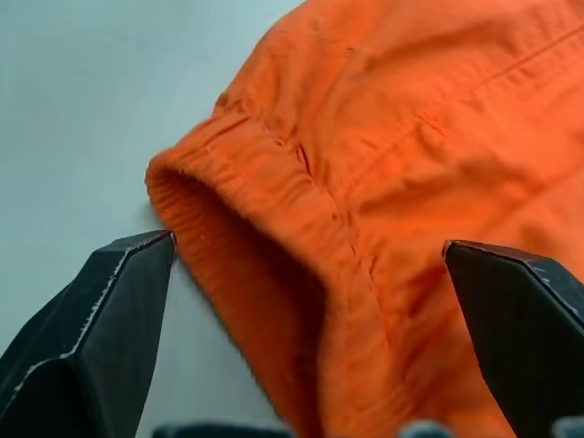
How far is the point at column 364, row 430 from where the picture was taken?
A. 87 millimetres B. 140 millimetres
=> A.
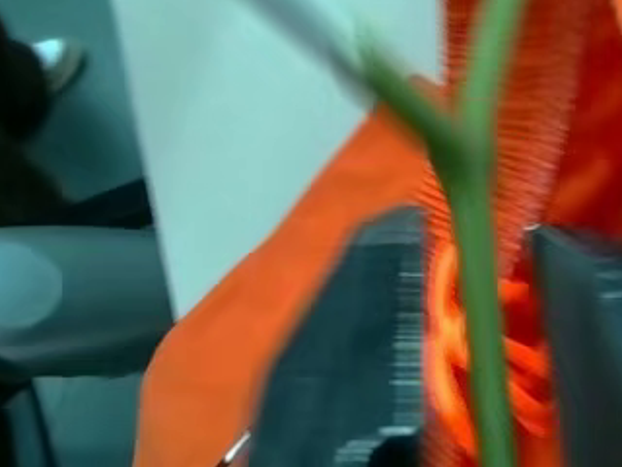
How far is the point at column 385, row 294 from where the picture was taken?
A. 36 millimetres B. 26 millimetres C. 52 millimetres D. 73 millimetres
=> D.
